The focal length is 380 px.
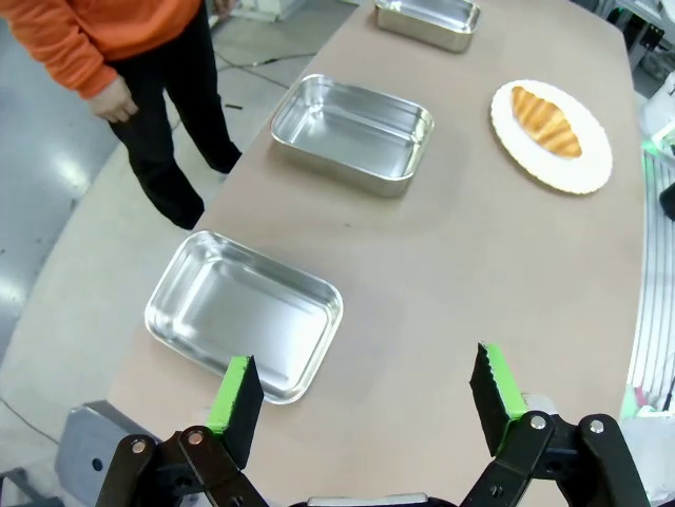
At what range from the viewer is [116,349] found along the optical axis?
1.302 meters

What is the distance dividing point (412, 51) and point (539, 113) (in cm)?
23.9

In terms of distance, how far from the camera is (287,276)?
0.396 metres

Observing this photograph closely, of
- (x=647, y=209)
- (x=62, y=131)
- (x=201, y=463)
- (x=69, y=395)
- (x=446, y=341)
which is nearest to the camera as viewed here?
(x=201, y=463)

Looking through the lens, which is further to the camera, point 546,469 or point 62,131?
point 62,131

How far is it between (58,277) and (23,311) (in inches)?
10.29

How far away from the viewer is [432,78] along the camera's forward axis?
1.820 feet

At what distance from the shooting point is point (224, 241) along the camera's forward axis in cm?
39.1

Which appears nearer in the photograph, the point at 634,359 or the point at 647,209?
the point at 634,359

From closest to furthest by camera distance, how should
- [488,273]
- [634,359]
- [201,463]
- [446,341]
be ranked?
[201,463] → [446,341] → [488,273] → [634,359]

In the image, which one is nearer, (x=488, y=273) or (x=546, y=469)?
(x=546, y=469)

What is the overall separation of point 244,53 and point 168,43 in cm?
125.6

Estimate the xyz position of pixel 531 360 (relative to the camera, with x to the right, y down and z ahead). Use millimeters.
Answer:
(230, 120, 404)

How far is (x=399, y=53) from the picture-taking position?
57.5cm

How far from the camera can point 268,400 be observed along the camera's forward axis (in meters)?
0.354

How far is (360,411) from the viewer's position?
38.3 centimetres

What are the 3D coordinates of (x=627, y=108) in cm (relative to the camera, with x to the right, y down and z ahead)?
(58.5, -30.5, 57.0)

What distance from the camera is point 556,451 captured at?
0.287 feet

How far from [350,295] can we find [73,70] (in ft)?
2.035

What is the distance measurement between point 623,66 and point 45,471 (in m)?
2.389

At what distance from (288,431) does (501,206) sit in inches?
15.03

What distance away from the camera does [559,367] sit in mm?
400

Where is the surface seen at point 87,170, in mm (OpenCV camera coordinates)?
(-1226, -434, 1560)
